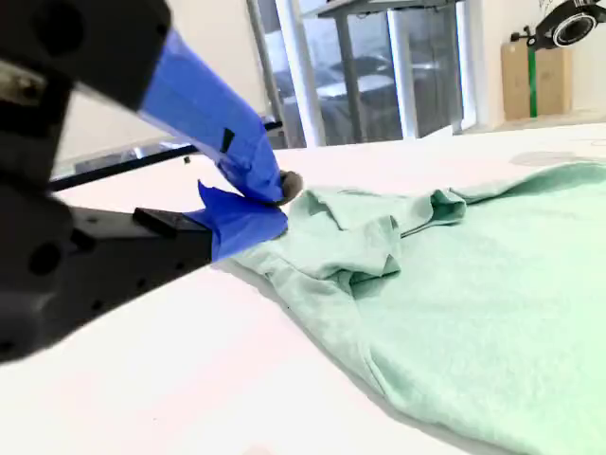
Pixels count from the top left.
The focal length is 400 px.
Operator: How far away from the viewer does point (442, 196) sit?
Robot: I'd say 248 millimetres.
